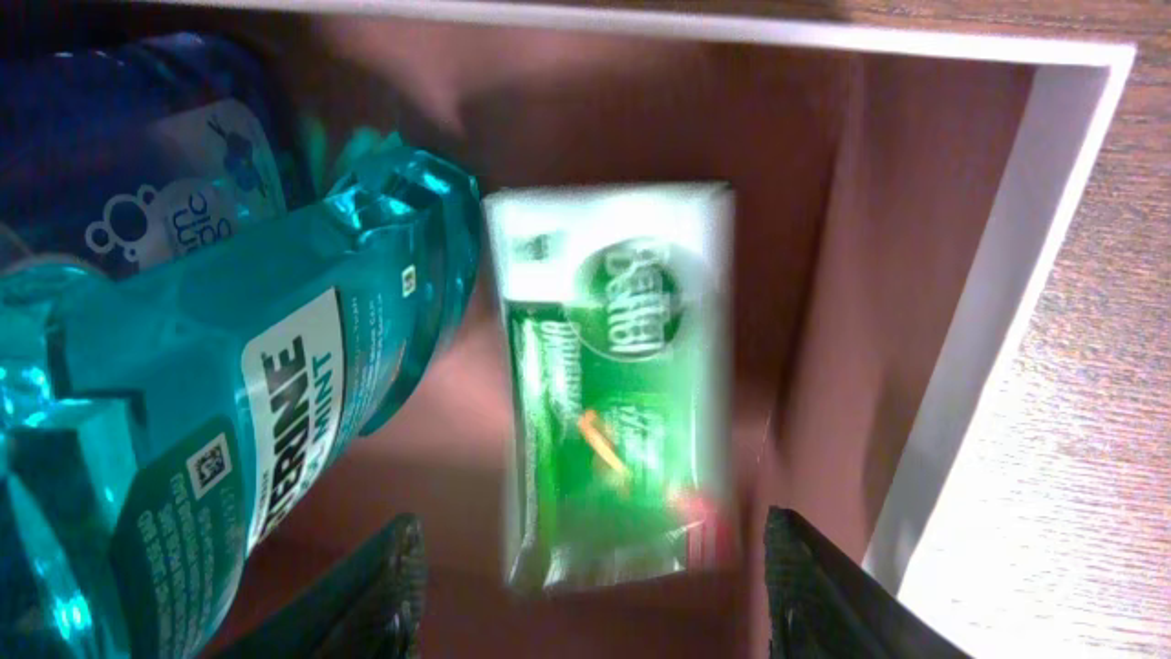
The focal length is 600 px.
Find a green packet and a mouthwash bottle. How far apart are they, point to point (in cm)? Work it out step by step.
Green packet: at (612, 253), depth ≈ 13.4 cm
Mouthwash bottle: at (202, 374), depth ≈ 7.2 cm
Difference in the image plane ≈ 5.8 cm
Depth difference = 13.4 − 7.2 = 6.2 cm
Distance = √(difference in the image plane² + depth difference²) = √(5.8² + 6.2²) = 8.5 cm
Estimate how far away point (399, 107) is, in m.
0.16
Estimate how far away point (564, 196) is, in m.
0.13
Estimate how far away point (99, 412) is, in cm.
6.0
